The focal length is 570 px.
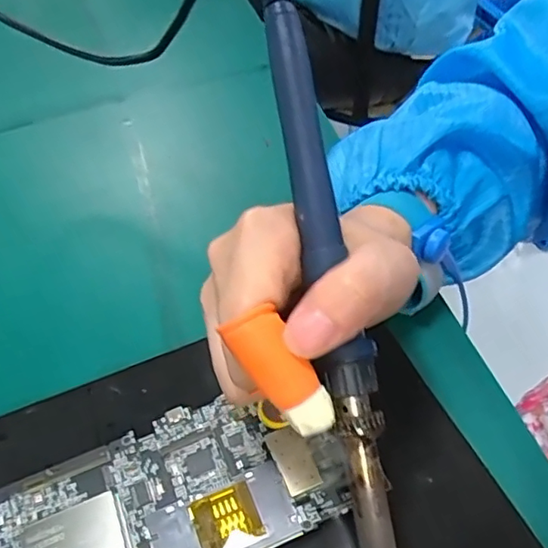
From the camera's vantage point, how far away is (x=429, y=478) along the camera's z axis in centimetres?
22.9

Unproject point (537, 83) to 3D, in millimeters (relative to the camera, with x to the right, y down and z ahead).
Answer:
(144, -102, 321)

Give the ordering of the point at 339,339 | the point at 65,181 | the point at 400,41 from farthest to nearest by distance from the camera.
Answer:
the point at 400,41, the point at 65,181, the point at 339,339

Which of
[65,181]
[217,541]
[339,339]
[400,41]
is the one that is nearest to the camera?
[339,339]

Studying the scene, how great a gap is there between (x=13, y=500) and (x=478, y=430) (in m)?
0.206

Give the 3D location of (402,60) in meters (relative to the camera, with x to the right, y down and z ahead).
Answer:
(0.196, -0.319, 0.898)

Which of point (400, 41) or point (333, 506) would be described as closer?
point (333, 506)

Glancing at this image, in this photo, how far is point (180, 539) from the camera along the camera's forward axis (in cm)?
21.2

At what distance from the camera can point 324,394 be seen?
0.181 meters

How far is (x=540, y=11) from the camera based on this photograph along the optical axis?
34.2 cm

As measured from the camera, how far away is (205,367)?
28.0cm

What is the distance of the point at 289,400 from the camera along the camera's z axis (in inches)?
6.88

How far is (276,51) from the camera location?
0.694 ft

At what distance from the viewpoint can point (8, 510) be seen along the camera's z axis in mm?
230

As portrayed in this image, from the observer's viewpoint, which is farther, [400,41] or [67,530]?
[400,41]

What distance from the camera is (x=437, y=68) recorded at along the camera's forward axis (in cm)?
37.0

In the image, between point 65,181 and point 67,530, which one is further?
point 65,181

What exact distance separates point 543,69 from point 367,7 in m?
0.564

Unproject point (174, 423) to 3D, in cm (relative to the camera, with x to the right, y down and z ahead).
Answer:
(-4.5, 6.8, 25.0)

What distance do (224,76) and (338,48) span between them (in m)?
0.416

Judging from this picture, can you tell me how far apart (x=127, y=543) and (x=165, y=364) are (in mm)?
90

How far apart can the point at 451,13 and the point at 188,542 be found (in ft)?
2.703
